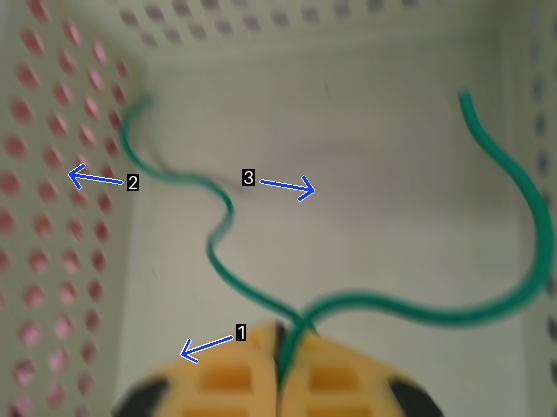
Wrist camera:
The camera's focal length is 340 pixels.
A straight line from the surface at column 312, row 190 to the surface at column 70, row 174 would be 113 mm long.
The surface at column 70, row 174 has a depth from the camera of 157 mm.
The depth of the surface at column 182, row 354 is 174 mm.
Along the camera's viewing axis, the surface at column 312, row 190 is 168 mm out.
